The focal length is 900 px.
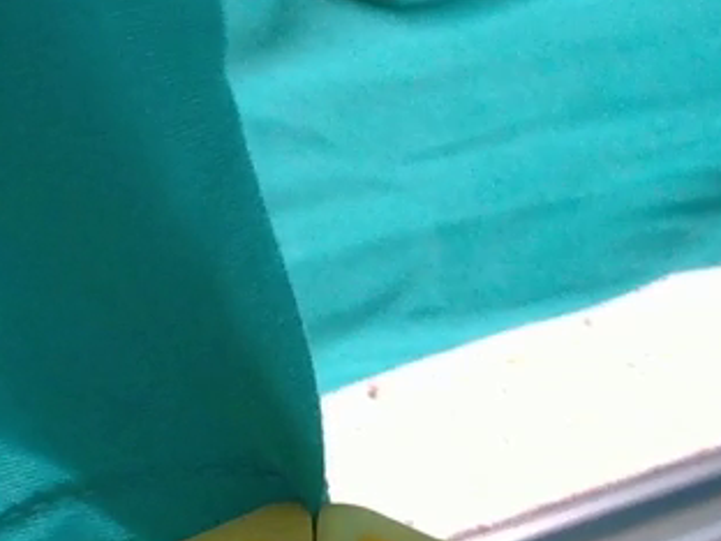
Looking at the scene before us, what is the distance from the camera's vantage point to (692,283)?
24.8 cm

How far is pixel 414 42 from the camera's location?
0.163 m

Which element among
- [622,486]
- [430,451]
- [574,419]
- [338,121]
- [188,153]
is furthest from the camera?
[622,486]

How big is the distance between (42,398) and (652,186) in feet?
0.475

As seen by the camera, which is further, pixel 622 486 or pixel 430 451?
pixel 622 486

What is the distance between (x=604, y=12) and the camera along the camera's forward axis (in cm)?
18.2

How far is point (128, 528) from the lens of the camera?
6.87 inches

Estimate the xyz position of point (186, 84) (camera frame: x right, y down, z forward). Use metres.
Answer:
(-0.028, -0.030, 0.141)

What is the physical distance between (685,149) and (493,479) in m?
0.104

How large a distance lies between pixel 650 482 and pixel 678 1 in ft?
0.539

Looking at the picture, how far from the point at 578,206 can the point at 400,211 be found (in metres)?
0.046

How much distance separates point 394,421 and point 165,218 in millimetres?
101

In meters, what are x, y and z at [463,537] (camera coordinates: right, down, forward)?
(0.029, 0.077, 0.267)

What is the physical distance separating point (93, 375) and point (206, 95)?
54 millimetres

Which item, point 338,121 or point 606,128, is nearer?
point 338,121

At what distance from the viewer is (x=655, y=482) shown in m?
0.295

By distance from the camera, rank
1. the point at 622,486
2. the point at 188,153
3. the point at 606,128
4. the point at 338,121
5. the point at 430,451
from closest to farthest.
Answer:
the point at 188,153 → the point at 338,121 → the point at 606,128 → the point at 430,451 → the point at 622,486

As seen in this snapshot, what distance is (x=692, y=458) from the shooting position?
29.8cm

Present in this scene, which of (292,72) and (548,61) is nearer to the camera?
(292,72)

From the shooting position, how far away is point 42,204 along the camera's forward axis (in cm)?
14.1

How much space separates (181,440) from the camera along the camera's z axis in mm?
165

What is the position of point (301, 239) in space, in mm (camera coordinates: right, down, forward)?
(-12, -6, 182)

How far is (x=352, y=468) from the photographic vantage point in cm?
22.9
